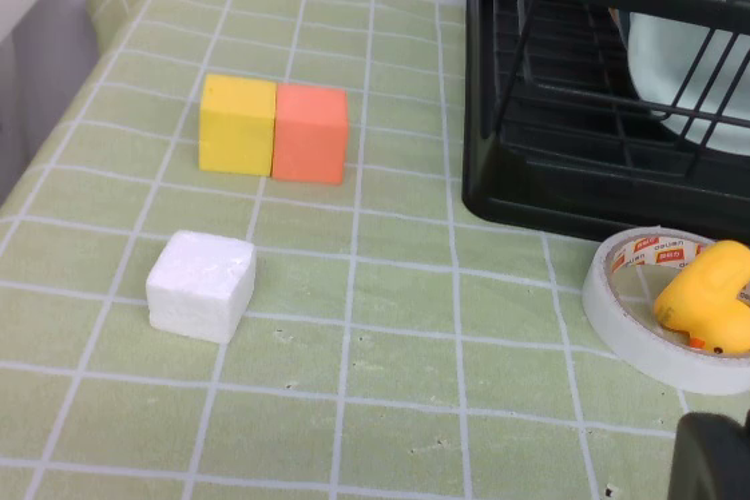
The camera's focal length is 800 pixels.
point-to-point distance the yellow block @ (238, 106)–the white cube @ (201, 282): 0.124 m
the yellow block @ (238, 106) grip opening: 0.037 m
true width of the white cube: 0.042 m
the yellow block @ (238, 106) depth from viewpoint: 0.414 m
